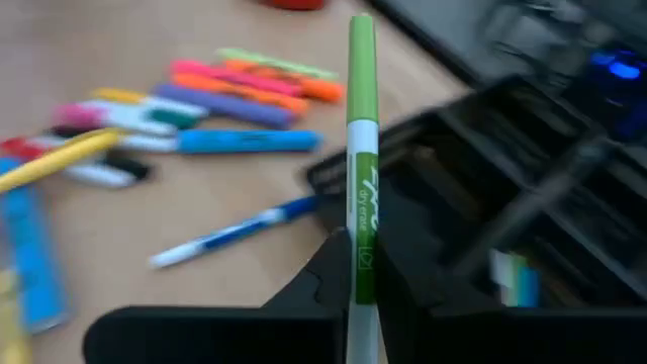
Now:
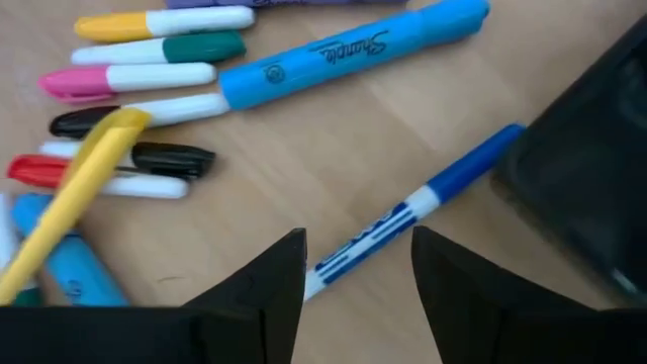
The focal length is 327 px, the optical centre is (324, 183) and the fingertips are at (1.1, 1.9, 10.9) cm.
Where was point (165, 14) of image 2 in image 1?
[157, 99]
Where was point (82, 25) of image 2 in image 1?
[100, 90]
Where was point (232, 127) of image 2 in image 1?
[172, 161]
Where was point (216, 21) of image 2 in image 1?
[187, 110]
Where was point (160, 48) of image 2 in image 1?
[147, 111]
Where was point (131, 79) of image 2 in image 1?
[121, 121]
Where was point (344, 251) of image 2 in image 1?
[220, 231]
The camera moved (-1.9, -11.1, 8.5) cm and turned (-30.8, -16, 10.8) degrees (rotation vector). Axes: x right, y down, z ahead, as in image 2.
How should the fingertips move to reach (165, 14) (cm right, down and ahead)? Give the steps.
Same point in image 1: (157, 99)
Lens distortion: small
With the camera's turn undone = (157, 99) rotated by (30.8, 16, -10.8) degrees = (197, -80)
Disparity in y = -80 - 14 = -94 px
Pixels from centre = -80 - 183 = -263 px
Depth = (focal length * move down - pixels from centre * move ahead) / disparity = (327 * (-11.1) - (-263) * 8.5) / (-94) = (-3629.7 - (-2235.5)) / (-94) = -1394.2 / (-94) = 14.8 cm
Right of the camera = (x - centre x) * depth / focal length = (165 - 324) * 14.8 / 327 = -7.2 cm
Down from the camera = (y - centre y) * depth / focal length = (14 - 183) * 14.8 / 327 = -7.6 cm
From the fingertips = (right, down, depth) - fingertips = (-7.2, -7.6, 14.8) - (1.1, 1.9, 10.9) = (-8.3, -9.5, 3.9) cm
Would closing now pinch that exact spot? no
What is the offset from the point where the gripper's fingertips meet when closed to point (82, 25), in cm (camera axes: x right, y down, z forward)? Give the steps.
Same point in image 1: (100, 90)
Lens distortion: small
With the camera's turn undone = (100, 90) rotated by (30.8, 16, -10.8) degrees = (140, -70)
Disparity in y = -70 - 25 = -95 px
Pixels from centre = -70 - 183 = -253 px
Depth = (focal length * move down - pixels from centre * move ahead) / disparity = (327 * (-11.1) - (-253) * 8.5) / (-95) = (-3629.7 - (-2150.5)) / (-95) = -1479.2 / (-95) = 15.6 cm
Right of the camera ≈ -11.7 cm
Down from the camera ≈ -7.6 cm
From the fingertips = (right, down, depth) - fingertips = (-11.7, -7.6, 15.6) - (1.1, 1.9, 10.9) = (-12.8, -9.5, 4.7) cm
Would closing now pinch that exact spot? no
